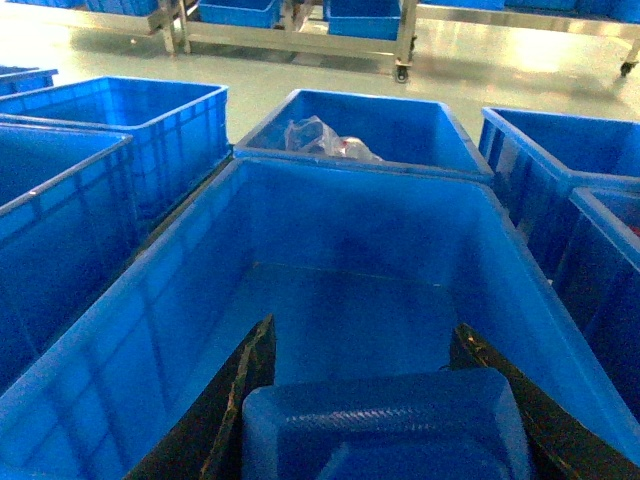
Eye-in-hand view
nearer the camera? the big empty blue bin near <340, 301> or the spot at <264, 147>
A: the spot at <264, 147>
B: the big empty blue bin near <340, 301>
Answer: B: the big empty blue bin near <340, 301>
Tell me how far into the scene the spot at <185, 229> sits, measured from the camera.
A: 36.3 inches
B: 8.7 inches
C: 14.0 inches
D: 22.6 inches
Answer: C: 14.0 inches
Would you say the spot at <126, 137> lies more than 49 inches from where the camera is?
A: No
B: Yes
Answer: A: No
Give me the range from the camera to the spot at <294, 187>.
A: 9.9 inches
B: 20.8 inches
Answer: B: 20.8 inches
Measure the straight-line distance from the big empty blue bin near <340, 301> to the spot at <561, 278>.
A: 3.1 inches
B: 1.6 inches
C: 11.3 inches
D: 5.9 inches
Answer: C: 11.3 inches
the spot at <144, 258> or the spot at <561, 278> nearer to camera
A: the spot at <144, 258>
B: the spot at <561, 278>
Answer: A: the spot at <144, 258>
